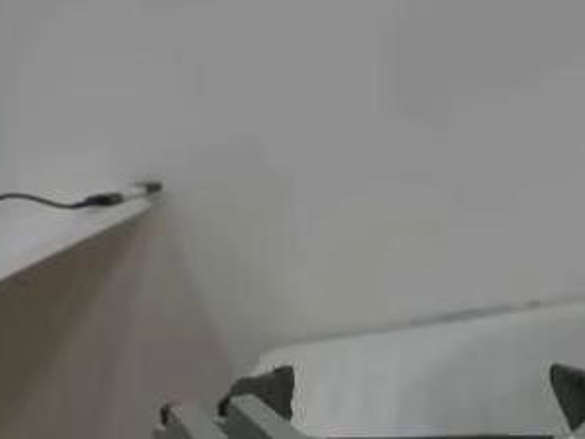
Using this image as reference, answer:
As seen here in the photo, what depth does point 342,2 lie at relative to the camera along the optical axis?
0.688 m

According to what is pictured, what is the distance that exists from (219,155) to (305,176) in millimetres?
102

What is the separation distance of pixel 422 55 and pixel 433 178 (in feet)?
0.440

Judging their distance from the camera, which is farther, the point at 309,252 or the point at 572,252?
the point at 309,252

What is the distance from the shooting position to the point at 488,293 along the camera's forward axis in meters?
0.718

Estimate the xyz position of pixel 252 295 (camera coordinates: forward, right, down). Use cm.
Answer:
(78.8, -4.5, 9.2)

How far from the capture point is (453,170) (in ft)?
2.287

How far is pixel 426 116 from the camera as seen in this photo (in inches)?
27.22

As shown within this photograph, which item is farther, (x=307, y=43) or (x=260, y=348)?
(x=260, y=348)

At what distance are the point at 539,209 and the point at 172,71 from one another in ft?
1.444

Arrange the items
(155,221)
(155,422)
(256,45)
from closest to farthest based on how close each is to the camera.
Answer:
(256,45) < (155,221) < (155,422)

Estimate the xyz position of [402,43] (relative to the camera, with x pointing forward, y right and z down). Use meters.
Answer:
(0.681, 0.119, -0.188)

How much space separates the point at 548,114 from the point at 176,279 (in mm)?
477

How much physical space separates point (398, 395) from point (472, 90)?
1.077ft

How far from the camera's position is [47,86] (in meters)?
0.792

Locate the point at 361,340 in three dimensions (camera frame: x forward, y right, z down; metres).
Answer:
(0.725, 0.080, 0.137)

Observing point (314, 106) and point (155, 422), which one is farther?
point (155, 422)

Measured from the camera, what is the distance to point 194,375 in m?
0.830

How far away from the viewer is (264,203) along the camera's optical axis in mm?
759

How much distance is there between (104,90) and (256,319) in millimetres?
318

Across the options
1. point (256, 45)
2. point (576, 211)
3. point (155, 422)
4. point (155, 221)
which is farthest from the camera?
point (155, 422)

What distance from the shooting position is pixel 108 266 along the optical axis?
82.4 cm

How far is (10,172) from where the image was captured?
82.9 centimetres
